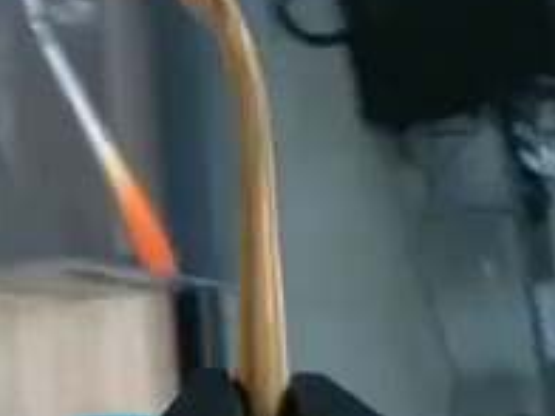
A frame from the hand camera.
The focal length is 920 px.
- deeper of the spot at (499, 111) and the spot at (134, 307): The spot at (499, 111).
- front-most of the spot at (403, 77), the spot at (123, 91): The spot at (123, 91).
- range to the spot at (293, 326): 2.08 m.
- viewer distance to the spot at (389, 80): 2.50 m.
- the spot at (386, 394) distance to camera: 2.37 m.
